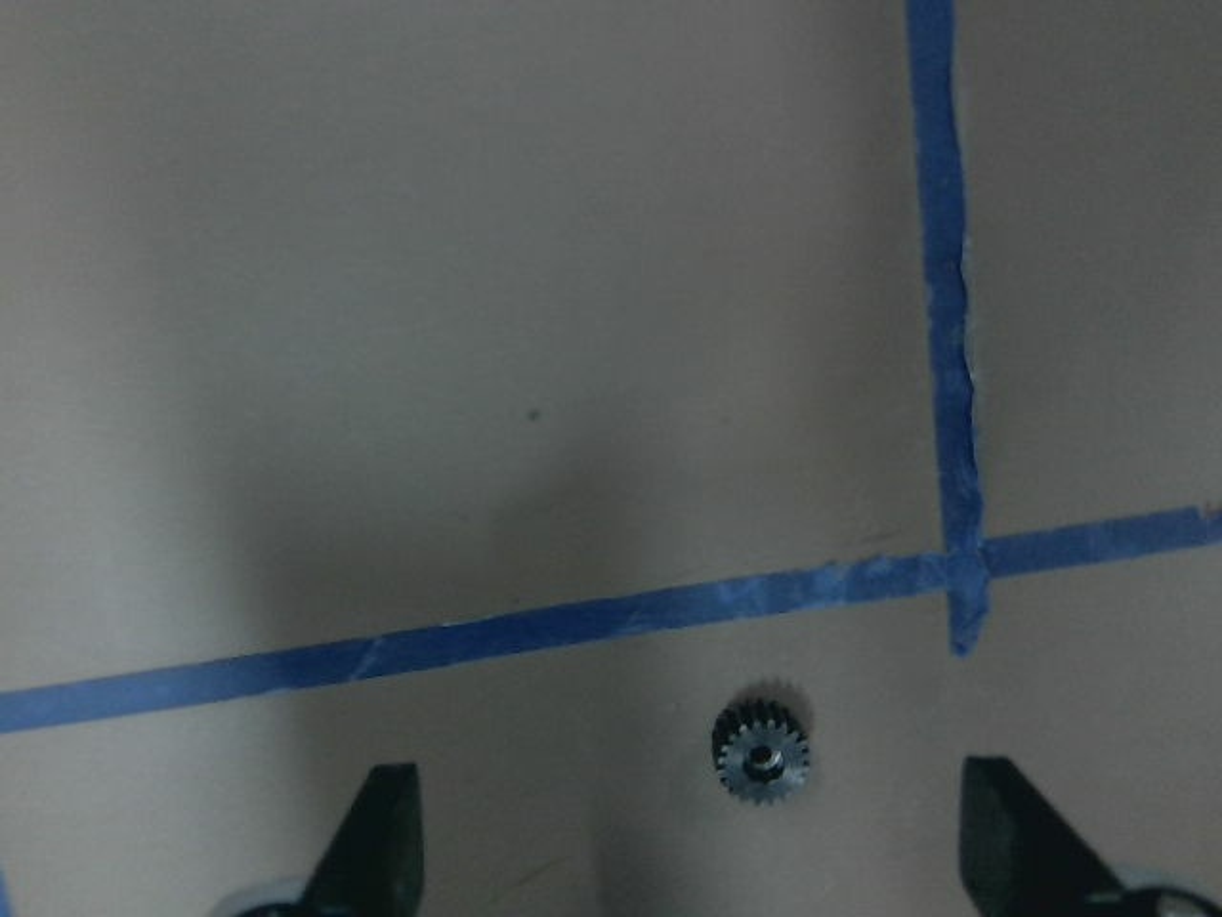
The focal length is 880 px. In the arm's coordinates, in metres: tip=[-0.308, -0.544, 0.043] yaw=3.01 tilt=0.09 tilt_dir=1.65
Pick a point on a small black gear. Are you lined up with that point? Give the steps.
Small black gear: pixel (760, 749)
Going straight down, the gripper lands at: (665, 668)
Error right in the image ≈ 0.022 m
Error up in the image ≈ -0.018 m
Image right, in the arm's axes = (cos(yaw), sin(yaw)) = (cos(3.01), sin(3.01)) = (-0.991, 0.131)
Image up, in the arm's axes = (-sin(yaw), cos(yaw)) = (-0.131, -0.991)
Move = error right × image right + error up × image up = 0.022 × (-0.991, 0.131) + (-0.018) × (-0.131, -0.991) = (-0.019, 0.021) m
Goal = tip + move = (-0.308, -0.544) + (-0.019, 0.021) = (-0.327, -0.523) m
Length of the move = √((-0.019)² + 0.021²) = 0.028 m
Lined up (within 0.02 m)? 0.028 ≥ 0.02, so no
